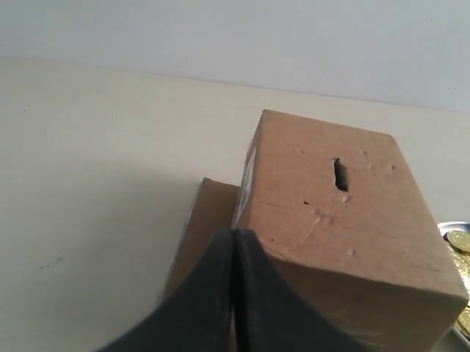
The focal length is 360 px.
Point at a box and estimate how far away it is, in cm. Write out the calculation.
Pixel: (330, 198)
Opposite edges: (258, 124), (450, 325)
Span in the image = sqrt((450 - 258)^2 + (325 - 124)^2) = 278 px
True span ≈ 20.8 cm
Depth = focal length * true span / span in the image = 360 * 20.8 / 278 = 26.9 cm
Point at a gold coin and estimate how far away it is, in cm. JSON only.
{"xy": [459, 238], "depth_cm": 39.9}
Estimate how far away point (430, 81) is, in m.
0.690
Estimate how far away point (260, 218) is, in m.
0.236
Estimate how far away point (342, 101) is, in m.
0.688
